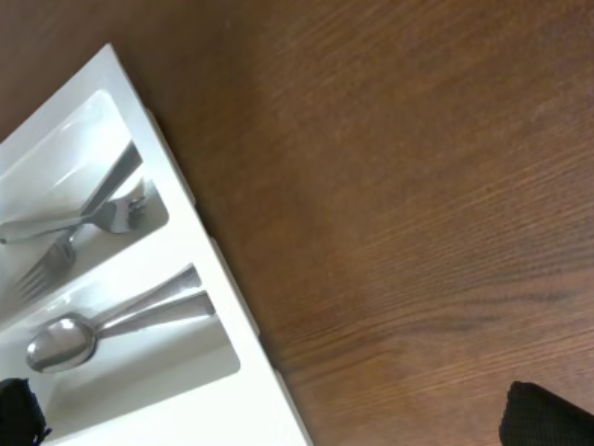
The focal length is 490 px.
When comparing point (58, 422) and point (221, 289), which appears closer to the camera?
point (221, 289)

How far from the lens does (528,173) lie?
268mm

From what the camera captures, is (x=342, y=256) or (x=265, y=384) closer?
(x=265, y=384)

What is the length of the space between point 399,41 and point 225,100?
0.117 m

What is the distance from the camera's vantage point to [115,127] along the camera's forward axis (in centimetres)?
34.8

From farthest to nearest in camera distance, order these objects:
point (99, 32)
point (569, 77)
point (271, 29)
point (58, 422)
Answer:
1. point (58, 422)
2. point (99, 32)
3. point (271, 29)
4. point (569, 77)

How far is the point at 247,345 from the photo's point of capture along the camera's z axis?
293 millimetres

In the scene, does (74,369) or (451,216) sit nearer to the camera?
(451,216)

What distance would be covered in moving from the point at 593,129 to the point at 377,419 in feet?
0.696

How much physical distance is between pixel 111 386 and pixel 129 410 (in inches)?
2.19

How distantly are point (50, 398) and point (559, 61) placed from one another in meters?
0.450

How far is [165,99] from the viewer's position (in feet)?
1.127

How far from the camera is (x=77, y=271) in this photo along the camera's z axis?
389 millimetres

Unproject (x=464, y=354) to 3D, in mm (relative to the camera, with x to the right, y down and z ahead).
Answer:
(99, 78, 296)

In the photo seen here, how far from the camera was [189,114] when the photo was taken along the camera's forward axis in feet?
1.109

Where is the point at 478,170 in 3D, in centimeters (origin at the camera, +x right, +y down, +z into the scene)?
(9.9, -2.9, 27.7)

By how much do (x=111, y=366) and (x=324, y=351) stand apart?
0.623ft

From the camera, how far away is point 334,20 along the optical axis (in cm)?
29.1

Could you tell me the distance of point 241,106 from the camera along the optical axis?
0.323 metres

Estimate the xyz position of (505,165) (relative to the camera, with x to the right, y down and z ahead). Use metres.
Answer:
(0.112, -0.031, 0.271)

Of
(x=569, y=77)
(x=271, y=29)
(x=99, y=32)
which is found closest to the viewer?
(x=569, y=77)

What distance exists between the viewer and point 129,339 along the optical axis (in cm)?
38.8

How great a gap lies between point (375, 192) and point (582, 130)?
110 mm
